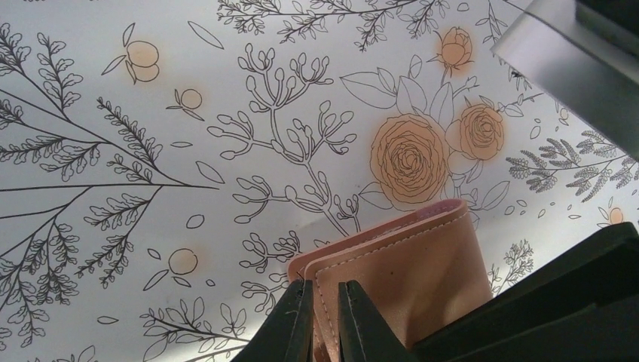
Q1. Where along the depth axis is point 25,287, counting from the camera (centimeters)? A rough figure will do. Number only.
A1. 10

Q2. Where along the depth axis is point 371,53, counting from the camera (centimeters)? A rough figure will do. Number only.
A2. 13

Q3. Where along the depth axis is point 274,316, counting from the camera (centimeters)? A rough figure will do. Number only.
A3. 7

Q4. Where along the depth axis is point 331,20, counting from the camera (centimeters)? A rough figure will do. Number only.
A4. 13

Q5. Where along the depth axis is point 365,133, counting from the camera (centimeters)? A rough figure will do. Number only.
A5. 13

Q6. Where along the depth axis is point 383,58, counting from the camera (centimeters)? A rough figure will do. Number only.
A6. 13

